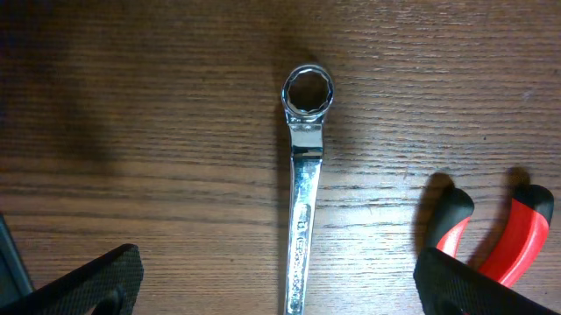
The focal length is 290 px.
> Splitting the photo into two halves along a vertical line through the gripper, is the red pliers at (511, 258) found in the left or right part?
right
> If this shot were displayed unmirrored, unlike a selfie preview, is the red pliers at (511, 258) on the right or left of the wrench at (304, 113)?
right
